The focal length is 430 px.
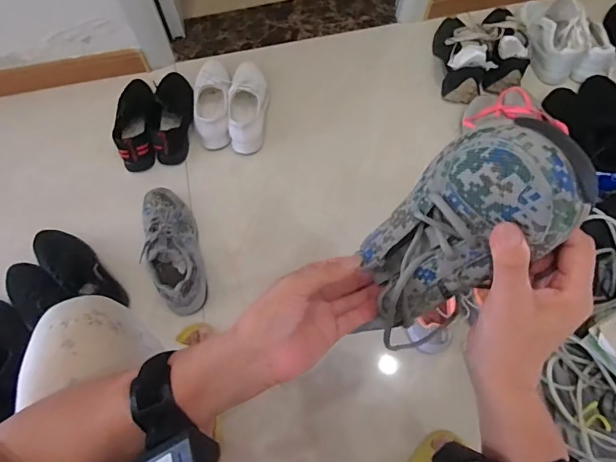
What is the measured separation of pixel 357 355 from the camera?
846 mm

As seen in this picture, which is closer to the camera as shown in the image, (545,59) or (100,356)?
(100,356)

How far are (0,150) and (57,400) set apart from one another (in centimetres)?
101.2

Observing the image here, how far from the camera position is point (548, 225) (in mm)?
269

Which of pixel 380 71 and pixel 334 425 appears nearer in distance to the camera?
pixel 334 425

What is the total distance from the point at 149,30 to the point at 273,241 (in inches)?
24.19

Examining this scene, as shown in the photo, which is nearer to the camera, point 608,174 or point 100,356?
point 100,356

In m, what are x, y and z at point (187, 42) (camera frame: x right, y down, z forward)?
(-0.342, -0.535, 1.174)

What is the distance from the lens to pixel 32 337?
16.23 inches

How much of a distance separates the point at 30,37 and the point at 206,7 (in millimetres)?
479

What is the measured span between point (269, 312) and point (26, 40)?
1022mm

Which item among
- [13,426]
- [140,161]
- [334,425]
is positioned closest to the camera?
[13,426]

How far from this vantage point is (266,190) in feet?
3.273

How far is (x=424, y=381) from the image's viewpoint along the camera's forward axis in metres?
0.825

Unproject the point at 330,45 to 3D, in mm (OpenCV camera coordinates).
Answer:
(58, -507, 1151)

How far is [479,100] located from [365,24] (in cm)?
38.5

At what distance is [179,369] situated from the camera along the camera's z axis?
13.05 inches

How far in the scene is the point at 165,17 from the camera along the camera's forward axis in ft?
3.535

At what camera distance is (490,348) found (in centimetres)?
31.3

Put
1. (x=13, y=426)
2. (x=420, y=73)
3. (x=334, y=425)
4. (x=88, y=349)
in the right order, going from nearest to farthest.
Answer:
(x=13, y=426), (x=88, y=349), (x=334, y=425), (x=420, y=73)

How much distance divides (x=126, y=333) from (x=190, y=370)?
133 millimetres

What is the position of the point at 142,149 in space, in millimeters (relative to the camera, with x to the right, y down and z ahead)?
(-387, -191, 973)

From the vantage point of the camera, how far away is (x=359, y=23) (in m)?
1.182
